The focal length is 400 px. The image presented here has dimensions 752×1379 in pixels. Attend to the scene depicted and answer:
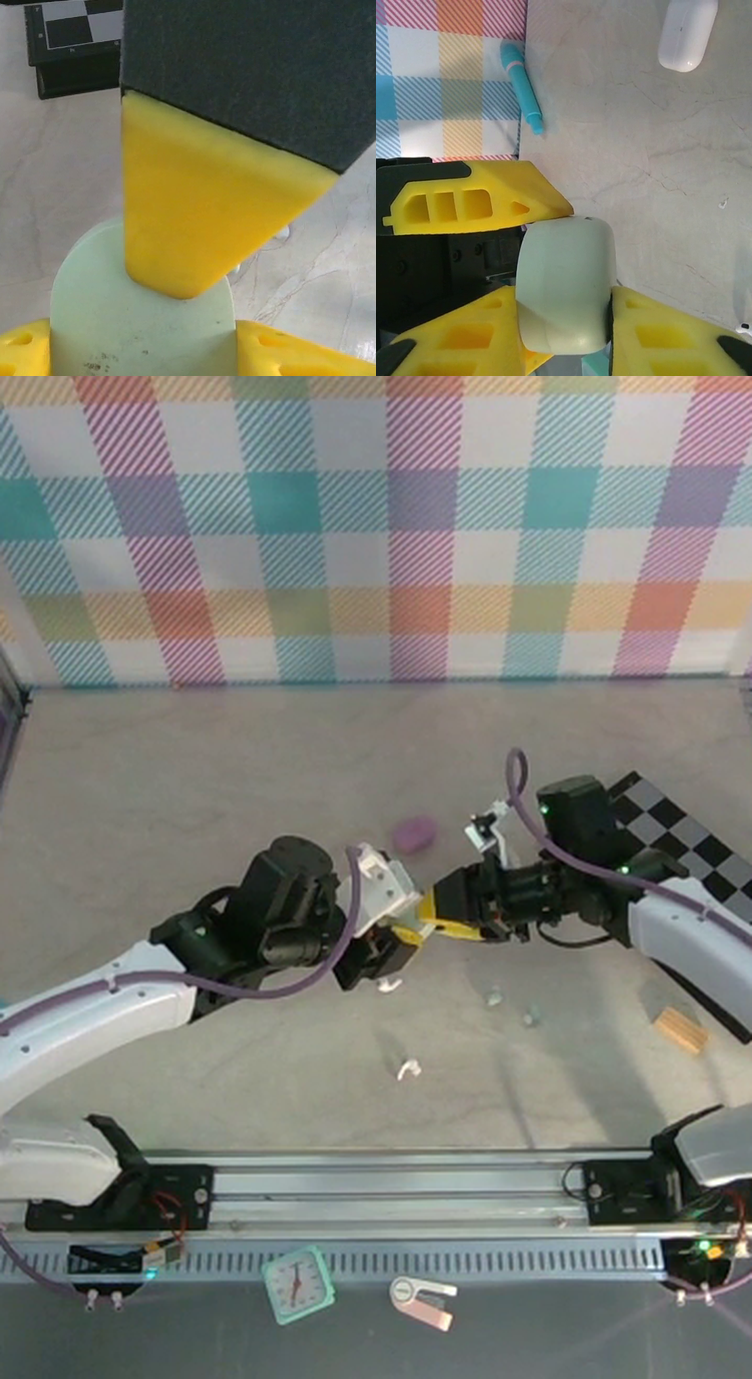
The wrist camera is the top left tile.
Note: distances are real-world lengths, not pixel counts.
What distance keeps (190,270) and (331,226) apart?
265mm

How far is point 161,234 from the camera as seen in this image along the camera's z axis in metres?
0.070

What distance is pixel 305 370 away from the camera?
6.8 centimetres

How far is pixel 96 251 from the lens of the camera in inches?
3.08

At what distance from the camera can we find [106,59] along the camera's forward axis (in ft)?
1.143

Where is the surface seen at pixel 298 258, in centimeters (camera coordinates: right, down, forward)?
(8.0, 5.2, 29.8)

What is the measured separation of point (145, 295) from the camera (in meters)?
0.078

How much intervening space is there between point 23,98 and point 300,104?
357 millimetres

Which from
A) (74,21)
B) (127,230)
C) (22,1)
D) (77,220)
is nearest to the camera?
(127,230)

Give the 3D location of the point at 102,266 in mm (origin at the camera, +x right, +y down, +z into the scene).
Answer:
(-17, 16, 78)

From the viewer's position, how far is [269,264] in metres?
0.293

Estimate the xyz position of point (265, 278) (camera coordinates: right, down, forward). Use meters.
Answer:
(0.054, 0.064, 0.287)

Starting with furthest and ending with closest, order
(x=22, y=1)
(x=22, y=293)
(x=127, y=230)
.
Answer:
(x=22, y=293) → (x=22, y=1) → (x=127, y=230)

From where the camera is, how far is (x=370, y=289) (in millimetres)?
290

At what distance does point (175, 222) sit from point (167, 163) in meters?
0.012

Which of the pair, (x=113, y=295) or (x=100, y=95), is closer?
(x=113, y=295)

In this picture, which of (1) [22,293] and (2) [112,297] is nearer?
(2) [112,297]

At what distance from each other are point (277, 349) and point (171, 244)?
27 millimetres

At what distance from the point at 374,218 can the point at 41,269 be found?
0.842 feet

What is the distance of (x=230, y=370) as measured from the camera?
81 millimetres

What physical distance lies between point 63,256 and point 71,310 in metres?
0.216

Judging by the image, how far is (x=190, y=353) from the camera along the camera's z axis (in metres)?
0.079

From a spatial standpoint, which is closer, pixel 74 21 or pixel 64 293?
pixel 64 293
